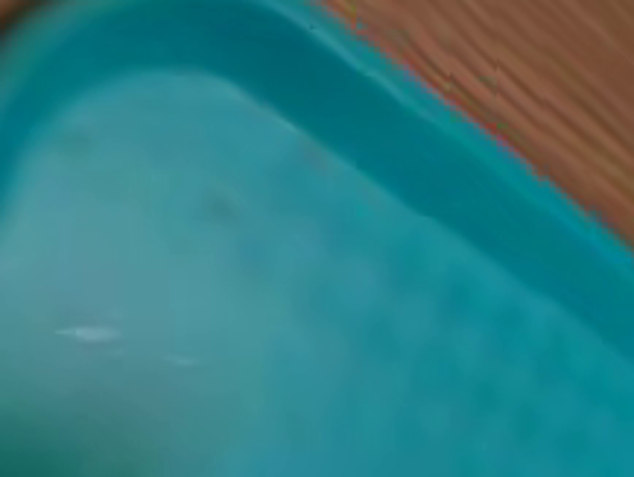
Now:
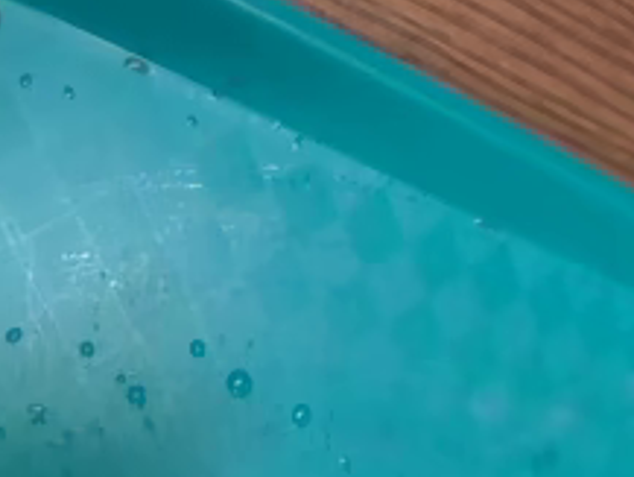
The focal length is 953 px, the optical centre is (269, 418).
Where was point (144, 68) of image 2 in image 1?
[417, 212]
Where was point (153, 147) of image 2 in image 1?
[413, 274]
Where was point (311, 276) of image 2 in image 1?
[505, 389]
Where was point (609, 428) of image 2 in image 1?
out of view
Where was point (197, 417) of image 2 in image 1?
out of view
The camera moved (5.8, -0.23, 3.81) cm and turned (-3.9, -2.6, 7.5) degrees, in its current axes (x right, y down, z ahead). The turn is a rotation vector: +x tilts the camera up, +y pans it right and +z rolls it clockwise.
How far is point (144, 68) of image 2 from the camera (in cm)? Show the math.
Match in image 1: (417, 212)
Lens distortion: small
With the camera's turn undone = (417, 212) rotated by (3.9, 2.6, -7.5) degrees = (431, 120)
Disparity in x = 431 - 144 = 287 px
Pixels from centre = 431 - 269 = 162 px
Depth = (focal length * move right - pixels from centre * move ahead) / disparity = (953 * 5.8 - 162 * 3.81) / 287 = (5527.4 - 617.22) / 287 = 4910.18 / 287 = 17.1 cm
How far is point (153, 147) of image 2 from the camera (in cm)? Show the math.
Match in image 1: (413, 274)
Lens distortion: small
With the camera's turn undone = (413, 274) rotated by (3.9, 2.6, -7.5) degrees = (435, 185)
Disparity in x = 435 - 153 = 282 px
Pixels from centre = 435 - 269 = 166 px
Depth = (focal length * move right - pixels from centre * move ahead) / disparity = (953 * 5.8 - 166 * 3.81) / 282 = (5527.4 - 632.46) / 282 = 4894.94 / 282 = 17.4 cm
